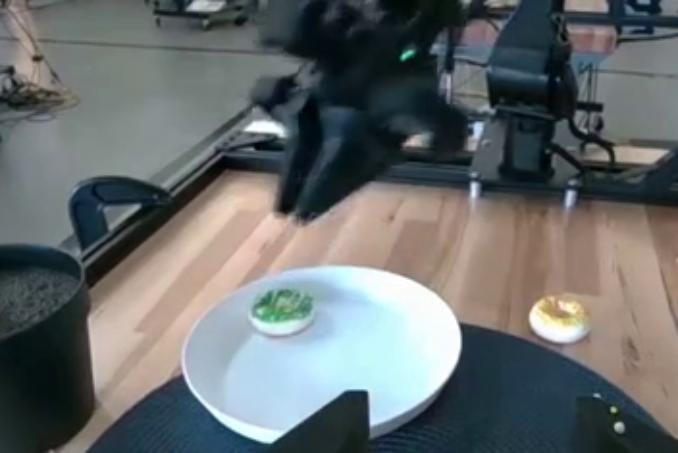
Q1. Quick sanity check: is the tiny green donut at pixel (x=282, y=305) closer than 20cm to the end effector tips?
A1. no

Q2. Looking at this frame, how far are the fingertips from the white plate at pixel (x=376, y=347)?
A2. 36.2cm

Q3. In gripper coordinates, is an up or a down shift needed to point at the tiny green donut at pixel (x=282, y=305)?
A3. down

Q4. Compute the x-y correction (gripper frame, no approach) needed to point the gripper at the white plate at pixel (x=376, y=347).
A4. left 4.9cm, down 12.5cm

